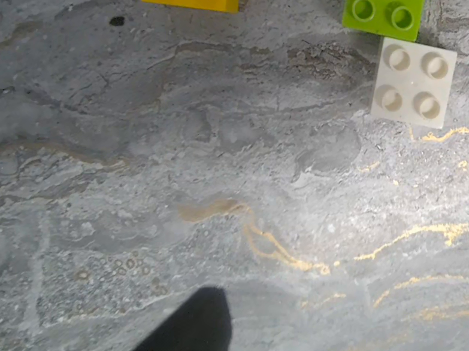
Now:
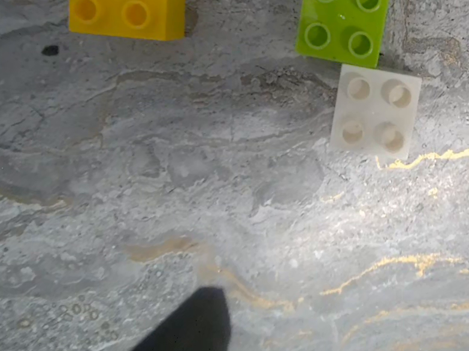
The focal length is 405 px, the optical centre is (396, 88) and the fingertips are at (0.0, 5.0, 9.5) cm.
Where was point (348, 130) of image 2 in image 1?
[388, 99]
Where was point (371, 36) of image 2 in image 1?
[412, 11]
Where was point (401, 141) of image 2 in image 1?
[438, 110]
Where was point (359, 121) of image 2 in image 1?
[399, 90]
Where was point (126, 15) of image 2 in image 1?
out of view
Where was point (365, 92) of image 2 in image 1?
[406, 63]
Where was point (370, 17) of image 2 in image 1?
out of view
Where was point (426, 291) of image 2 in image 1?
[454, 260]
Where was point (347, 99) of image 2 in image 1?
[388, 70]
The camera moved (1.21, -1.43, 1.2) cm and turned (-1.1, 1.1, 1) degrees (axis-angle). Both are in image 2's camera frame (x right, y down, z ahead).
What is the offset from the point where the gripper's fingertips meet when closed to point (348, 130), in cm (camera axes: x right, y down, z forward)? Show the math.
In image 1: (388, 99)
Lens distortion: small
Corrected for the turn = (388, 99) rotated by (1.1, -1.1, -1) degrees = (380, 91)
Parallax in y = 91 - 130 = -39 px
Pixels from centre = 91 - 88 = 3 px
Depth = (focal length · move down - pixels from centre · move ahead) / parallax = (405 · (-1.43) - 3 · 1.2) / (-39) = (-579.15 - 3.6) / (-39) = -582.75 / (-39) = 14.9 cm
Right of the camera = (x - centre x) · depth / focal length = (348 - 396) · 14.9 / 405 = -1.8 cm
Down from the camera = (y - centre y) · depth / focal length = (130 - 88) · 14.9 / 405 = 1.5 cm
From the fingertips = (right, down, depth) - fingertips = (-1.8, 1.5, 14.9) - (0.0, 5.0, 9.5) = (-1.8, -3.5, 5.4) cm
Between the fingers? no
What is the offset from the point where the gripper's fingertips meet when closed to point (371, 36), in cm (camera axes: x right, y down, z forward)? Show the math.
In image 1: (412, 11)
Lens distortion: small
Corrected for the turn = (412, 11) rotated by (1.1, -1.1, -1) degrees = (403, 3)
Parallax in y = 3 - 36 = -33 px
Pixels from centre = 3 - 88 = -85 px
Depth = (focal length · move down - pixels from centre · move ahead) / parallax = (405 · (-1.43) - (-85) · 1.2) / (-33) = (-579.15 - (-102)) / (-33) = -477.15 / (-33) = 14.5 cm
Right of the camera ≈ -0.9 cm
Down from the camera ≈ -1.7 cm
From the fingertips = (right, down, depth) - fingertips = (-0.9, -1.7, 14.5) - (0.0, 5.0, 9.5) = (-0.9, -6.7, 5.0) cm
Between the fingers? no
